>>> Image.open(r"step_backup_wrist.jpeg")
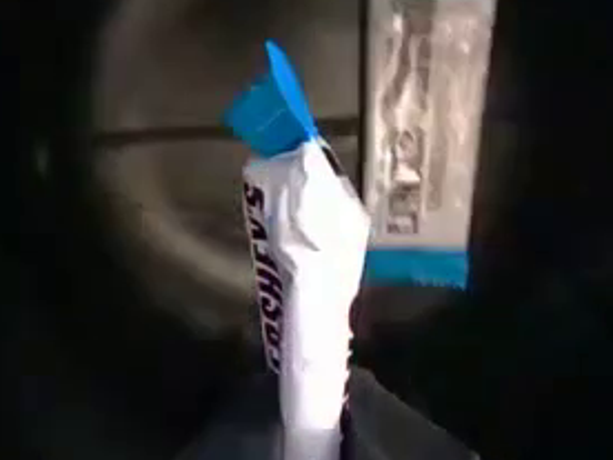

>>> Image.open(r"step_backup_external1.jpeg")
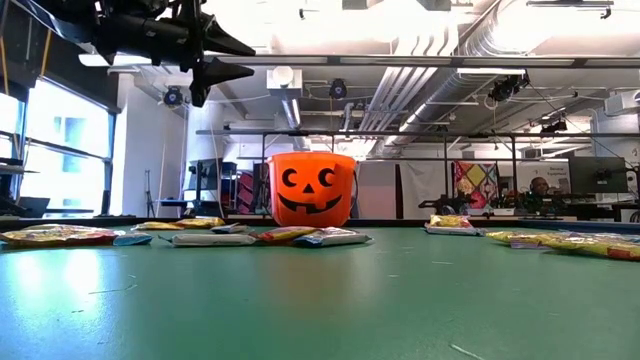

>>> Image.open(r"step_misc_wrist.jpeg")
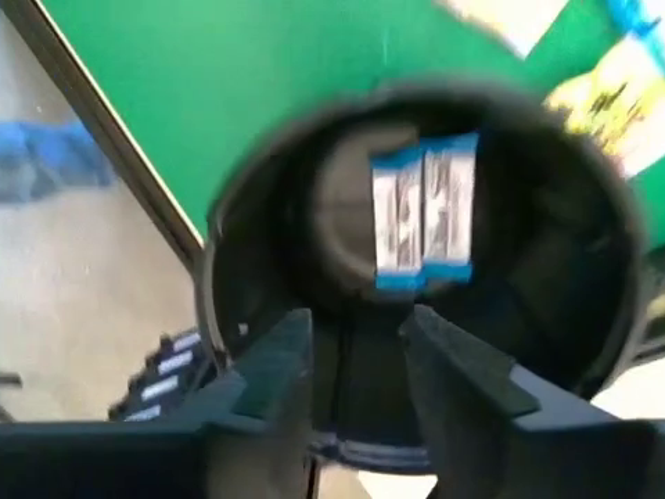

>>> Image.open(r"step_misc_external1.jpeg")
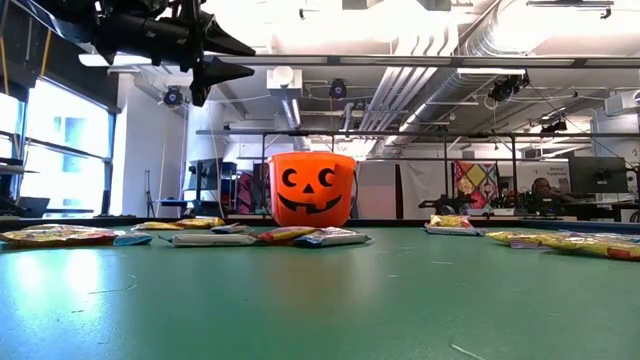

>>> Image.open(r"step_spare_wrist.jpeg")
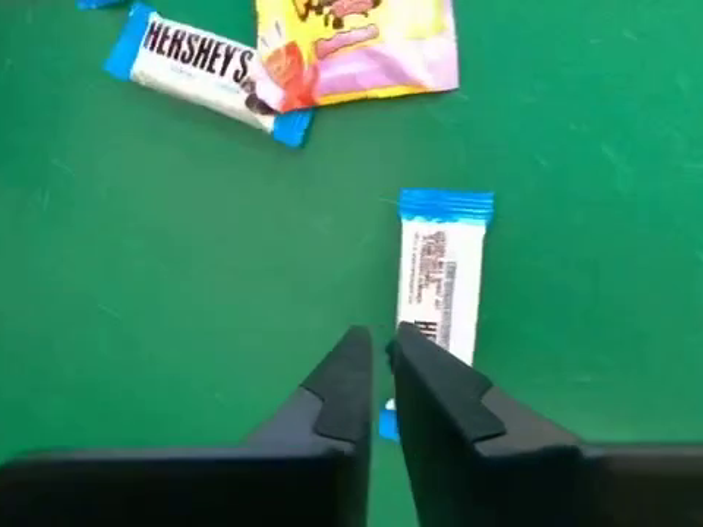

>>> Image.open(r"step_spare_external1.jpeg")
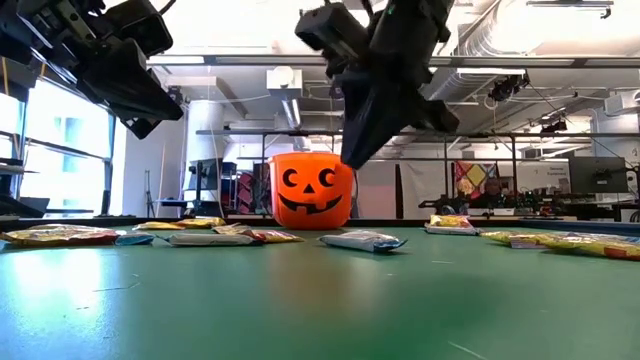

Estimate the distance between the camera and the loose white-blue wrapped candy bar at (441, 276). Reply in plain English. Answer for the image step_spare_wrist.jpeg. Looks like 6.7in.
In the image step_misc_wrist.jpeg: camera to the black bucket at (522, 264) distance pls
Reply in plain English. The camera is 10.6in from the black bucket at (522, 264).
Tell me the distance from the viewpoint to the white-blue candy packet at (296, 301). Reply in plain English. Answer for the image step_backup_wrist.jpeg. 3.3in.
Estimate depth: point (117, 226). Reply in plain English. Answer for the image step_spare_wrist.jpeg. Close to 8.5in.
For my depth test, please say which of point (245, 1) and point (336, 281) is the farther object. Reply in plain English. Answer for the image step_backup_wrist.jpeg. Point (245, 1) is further away.
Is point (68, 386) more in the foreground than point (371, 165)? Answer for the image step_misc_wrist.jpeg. No.
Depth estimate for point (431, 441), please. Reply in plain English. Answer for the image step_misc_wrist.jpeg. It's 3.4in away.
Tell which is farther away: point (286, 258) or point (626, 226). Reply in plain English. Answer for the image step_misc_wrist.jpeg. That would be point (286, 258).
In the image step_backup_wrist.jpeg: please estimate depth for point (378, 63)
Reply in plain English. The camera is 7.2in from point (378, 63).
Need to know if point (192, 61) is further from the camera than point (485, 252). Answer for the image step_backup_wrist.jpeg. No.
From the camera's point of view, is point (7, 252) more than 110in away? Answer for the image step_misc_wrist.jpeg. No.
